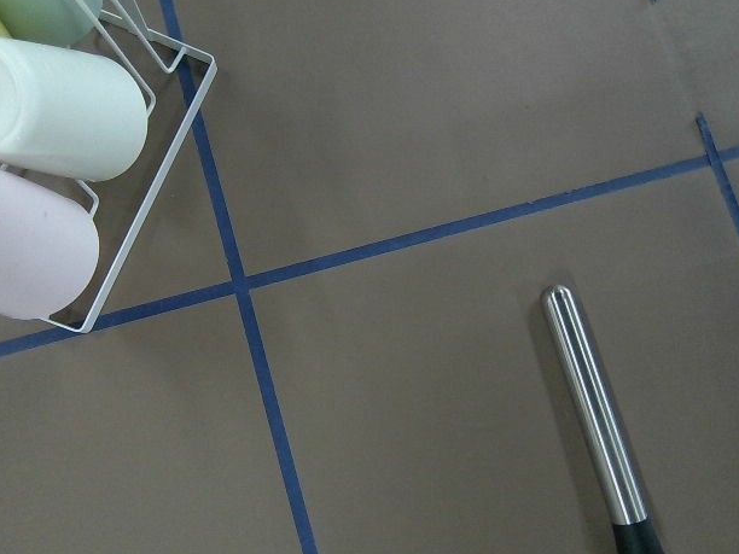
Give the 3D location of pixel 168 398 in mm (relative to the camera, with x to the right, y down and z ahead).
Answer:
(-142, 86, 395)

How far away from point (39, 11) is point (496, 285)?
348 millimetres

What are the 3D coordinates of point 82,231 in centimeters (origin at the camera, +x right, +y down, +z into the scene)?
(-15.8, -2.5, 30.8)

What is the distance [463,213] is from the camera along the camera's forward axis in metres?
0.439

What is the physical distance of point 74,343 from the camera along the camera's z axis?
39.4 centimetres

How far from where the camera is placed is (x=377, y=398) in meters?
0.410

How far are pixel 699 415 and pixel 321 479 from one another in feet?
0.959

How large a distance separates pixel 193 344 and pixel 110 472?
0.335 ft

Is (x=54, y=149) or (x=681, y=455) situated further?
(x=681, y=455)

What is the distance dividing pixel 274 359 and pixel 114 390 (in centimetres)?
11.3

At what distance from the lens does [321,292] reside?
1.372 feet

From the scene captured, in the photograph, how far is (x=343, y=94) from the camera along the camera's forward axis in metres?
0.444

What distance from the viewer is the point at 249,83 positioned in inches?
17.22

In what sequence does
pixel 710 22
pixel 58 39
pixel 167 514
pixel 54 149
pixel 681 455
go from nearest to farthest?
pixel 54 149
pixel 58 39
pixel 167 514
pixel 681 455
pixel 710 22

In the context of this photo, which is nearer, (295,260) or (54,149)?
(54,149)

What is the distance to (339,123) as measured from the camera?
1.444 feet

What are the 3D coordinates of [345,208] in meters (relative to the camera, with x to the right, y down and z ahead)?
(-0.018, -0.053, 0.430)

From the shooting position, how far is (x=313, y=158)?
43.4 centimetres

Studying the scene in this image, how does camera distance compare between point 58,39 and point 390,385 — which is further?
point 390,385

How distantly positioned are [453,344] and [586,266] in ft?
0.407

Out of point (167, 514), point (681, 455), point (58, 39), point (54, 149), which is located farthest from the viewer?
point (681, 455)

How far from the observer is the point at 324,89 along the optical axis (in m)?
0.443

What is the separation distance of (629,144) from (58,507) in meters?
0.508
